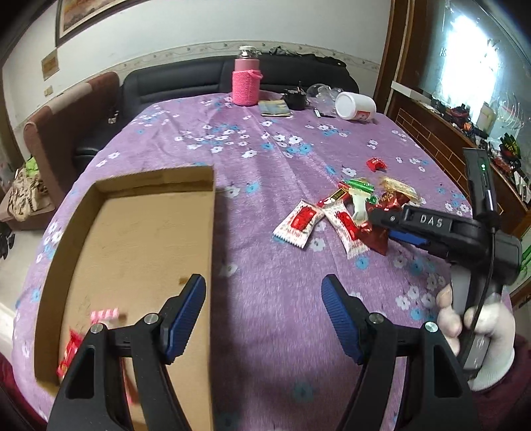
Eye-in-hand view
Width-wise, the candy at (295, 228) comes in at 0.035 m.
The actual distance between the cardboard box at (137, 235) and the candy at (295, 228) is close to 0.198 m.
